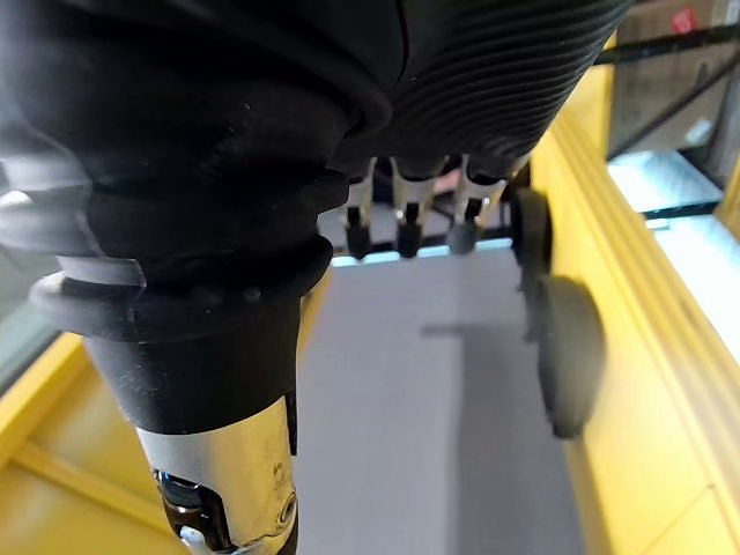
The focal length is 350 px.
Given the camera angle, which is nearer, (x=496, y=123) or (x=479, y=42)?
(x=479, y=42)

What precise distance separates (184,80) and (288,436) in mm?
75

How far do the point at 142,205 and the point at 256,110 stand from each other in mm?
21

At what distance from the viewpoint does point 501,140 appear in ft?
0.308

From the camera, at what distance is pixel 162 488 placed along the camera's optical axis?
0.077 meters

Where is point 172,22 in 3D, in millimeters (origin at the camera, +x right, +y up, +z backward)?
(-22, 31, -40)

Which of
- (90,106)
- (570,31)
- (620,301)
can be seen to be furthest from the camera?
(620,301)

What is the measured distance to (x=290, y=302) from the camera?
6.5 centimetres

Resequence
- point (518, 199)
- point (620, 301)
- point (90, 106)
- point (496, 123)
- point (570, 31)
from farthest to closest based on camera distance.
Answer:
point (518, 199) > point (620, 301) > point (496, 123) > point (570, 31) > point (90, 106)

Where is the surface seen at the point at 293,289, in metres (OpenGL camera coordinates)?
(-0.013, 0.000, -0.064)

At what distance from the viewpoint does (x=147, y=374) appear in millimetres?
62

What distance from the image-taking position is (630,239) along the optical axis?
37.5 centimetres

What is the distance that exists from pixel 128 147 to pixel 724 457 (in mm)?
345

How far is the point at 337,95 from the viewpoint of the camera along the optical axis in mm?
62

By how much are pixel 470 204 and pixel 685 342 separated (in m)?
0.264

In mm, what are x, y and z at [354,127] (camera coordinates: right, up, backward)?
(-2, 36, -76)

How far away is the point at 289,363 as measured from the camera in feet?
0.247

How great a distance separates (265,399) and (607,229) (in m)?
0.439

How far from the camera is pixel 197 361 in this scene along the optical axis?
2.42 inches

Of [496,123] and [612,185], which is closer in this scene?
[496,123]

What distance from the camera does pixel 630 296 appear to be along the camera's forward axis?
322 millimetres

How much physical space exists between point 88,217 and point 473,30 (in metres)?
0.067

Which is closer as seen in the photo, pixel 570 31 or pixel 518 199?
pixel 570 31
